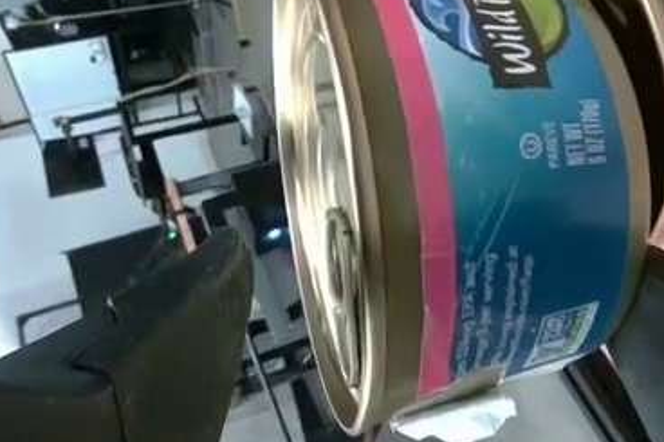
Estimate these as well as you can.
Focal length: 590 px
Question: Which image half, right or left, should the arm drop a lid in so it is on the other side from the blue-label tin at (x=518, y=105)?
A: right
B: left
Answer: B

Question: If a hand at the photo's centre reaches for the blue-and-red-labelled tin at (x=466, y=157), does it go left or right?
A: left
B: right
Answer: B

